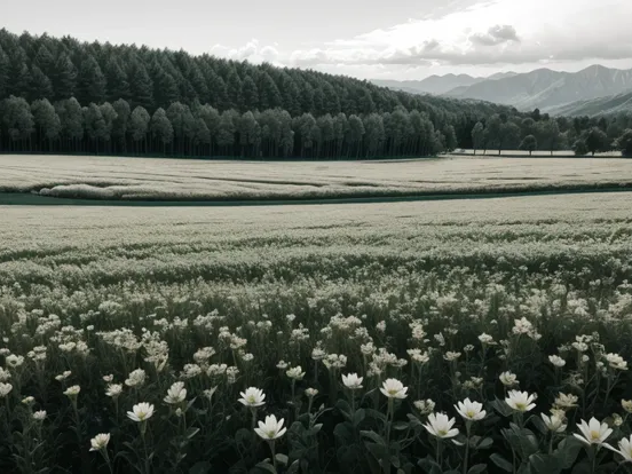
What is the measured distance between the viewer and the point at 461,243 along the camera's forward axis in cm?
1941

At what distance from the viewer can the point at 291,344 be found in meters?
5.19

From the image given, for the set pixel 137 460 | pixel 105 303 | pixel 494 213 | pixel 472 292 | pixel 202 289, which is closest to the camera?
pixel 137 460

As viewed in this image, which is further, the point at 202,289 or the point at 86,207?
the point at 86,207

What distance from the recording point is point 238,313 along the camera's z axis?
7.54 metres

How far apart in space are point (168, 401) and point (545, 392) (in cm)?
312

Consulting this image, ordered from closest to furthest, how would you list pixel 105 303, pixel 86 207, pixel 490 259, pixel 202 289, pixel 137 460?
pixel 137 460 < pixel 105 303 < pixel 202 289 < pixel 490 259 < pixel 86 207

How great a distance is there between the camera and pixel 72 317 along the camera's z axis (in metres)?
8.37

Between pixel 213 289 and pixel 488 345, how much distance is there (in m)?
7.58

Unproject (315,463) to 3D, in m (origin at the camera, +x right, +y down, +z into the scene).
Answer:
(0.00, 1.57, 3.44)

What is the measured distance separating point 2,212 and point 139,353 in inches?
1447

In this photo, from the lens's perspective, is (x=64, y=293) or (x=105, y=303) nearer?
(x=105, y=303)

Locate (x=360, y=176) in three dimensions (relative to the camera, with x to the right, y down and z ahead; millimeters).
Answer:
(5771, -7835, 64686)

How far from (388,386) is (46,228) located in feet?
95.5

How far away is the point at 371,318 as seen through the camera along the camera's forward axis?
7.03 m

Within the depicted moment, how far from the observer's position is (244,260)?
16.5 metres

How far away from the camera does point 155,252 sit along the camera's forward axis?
20.4 m

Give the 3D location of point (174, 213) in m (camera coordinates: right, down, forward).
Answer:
(-10.17, -1.69, 36.09)

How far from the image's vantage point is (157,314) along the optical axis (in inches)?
309

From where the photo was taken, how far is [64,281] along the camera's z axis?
14.9 m

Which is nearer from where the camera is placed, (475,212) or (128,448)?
(128,448)

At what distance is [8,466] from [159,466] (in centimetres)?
125

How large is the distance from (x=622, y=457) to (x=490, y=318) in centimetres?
357
